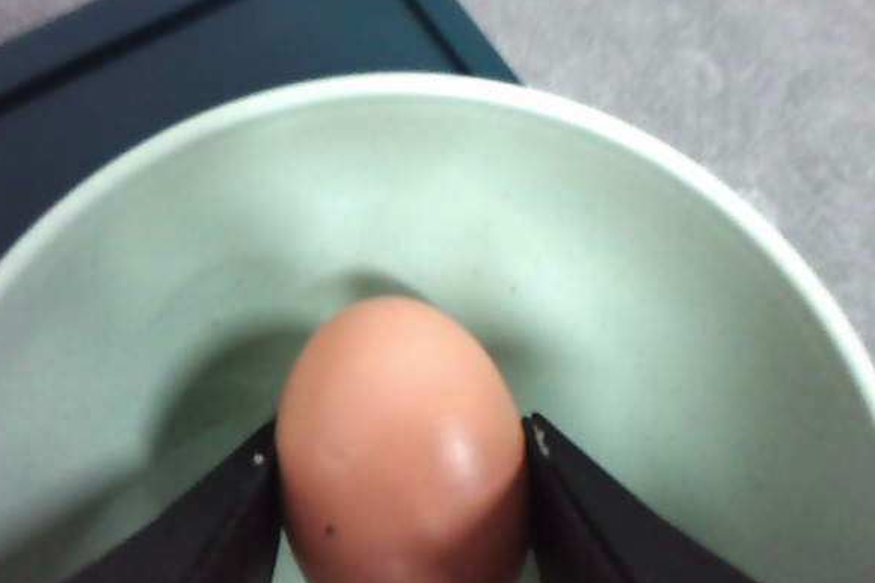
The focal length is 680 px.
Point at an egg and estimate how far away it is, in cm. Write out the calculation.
Position in the image: (400, 441)
Endpoints: (280, 472), (523, 461)
Span in pixels = sqrt((523 - 280)^2 + (472 - 461)^2) = 243 px
Physical span ≈ 3.7 cm
Depth = focal length * physical span / span in pixels = 680 * 3.7 / 243 = 10.4 cm
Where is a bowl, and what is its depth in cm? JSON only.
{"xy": [644, 316], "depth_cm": 12.6}
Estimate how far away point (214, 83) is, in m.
0.168
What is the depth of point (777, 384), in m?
0.111
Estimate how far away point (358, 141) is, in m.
0.113
